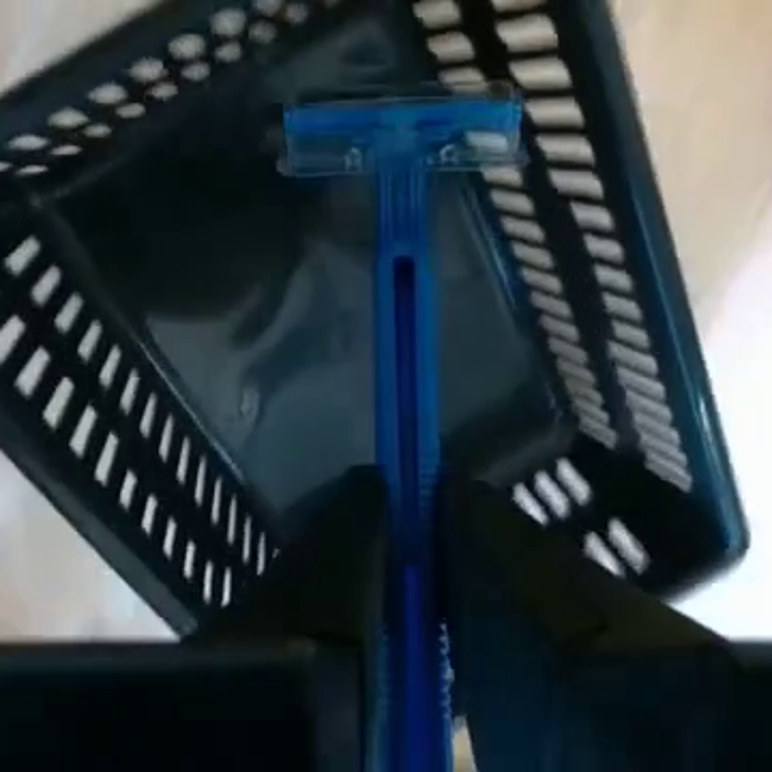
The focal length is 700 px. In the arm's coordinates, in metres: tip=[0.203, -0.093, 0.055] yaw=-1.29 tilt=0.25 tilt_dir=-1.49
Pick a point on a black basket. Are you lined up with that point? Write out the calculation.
Black basket: at (312, 346)
Going straight down, the gripper lands at: (325, 350)
Gap right in the image: about -0.004 m
Gap up in the image: about 0.001 m
Image right, in the arm's axes = (cos(yaw), sin(yaw)) = (cos(-1.29), sin(-1.29)) = (0.277, -0.961)
Image up, in the arm's axes = (-sin(yaw), cos(yaw)) = (0.961, 0.277)
Move = gap right * image right + gap up * image up = -0.004 * (0.277, -0.961) + 0.001 * (0.961, 0.277) = (0.000, 0.004) m
Goal = tip + move = (0.203, -0.093) + (0.000, 0.004) = (0.203, -0.089) m
Distance to move = sqrt(0.000^2 + 0.004^2) = 0.004 m
Lined up (within 0.02 m)? 0.004 < 0.02, so yes
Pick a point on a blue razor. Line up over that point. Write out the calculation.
Blue razor: at (399, 322)
Going straight down, the gripper lands at: (325, 350)
Gap right in the image: about -0.003 m
Gap up in the image: about 0.029 m
Image right, in the arm's axes = (cos(yaw), sin(yaw)) = (cos(-1.29), sin(-1.29)) = (0.277, -0.961)
Image up, in the arm's axes = (-sin(yaw), cos(yaw)) = (0.961, 0.277)
Move = gap right * image right + gap up * image up = -0.003 * (0.277, -0.961) + 0.029 * (0.961, 0.277) = (0.027, 0.011) m
Goal = tip + move = (0.203, -0.093) + (0.027, 0.011) = (0.230, -0.082) m
Distance to move = sqrt(0.027^2 + 0.011^2) = 0.029 m
Already lined up (within 0.02 m)? 0.029 >= 0.02, so no
